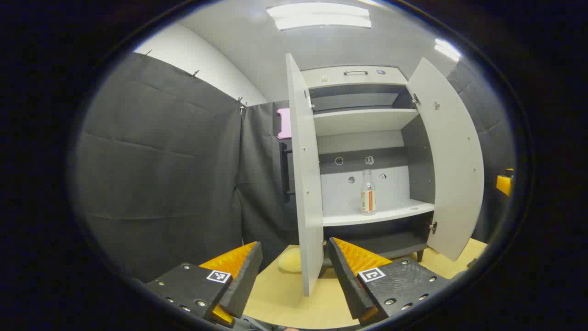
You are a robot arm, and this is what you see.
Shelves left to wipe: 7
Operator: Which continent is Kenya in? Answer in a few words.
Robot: Africa.
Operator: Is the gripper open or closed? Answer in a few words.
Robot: It is open.
Operator: Estimate the real-world distance between the cabinet near column 363, row 124 and the bottle near column 368, row 191. In mm, please.
Robot: Approximately 384 mm.
Operator: Hey, which is nearer the camera, the cabinet near column 363, row 124 or the bottle near column 368, row 191?
Robot: Looks like the bottle.
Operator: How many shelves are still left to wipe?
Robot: There are 7 shelves left to wipe.
Operator: Distance of the surface at column 247, row 151 from the lens? In mm, please.
Robot: Close to 1172 mm.
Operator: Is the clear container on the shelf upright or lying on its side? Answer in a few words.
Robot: Standing upright.
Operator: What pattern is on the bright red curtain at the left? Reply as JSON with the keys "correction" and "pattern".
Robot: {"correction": "The curtain at the left is black or dark grey, not bright red.", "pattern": "none, it is plain"}
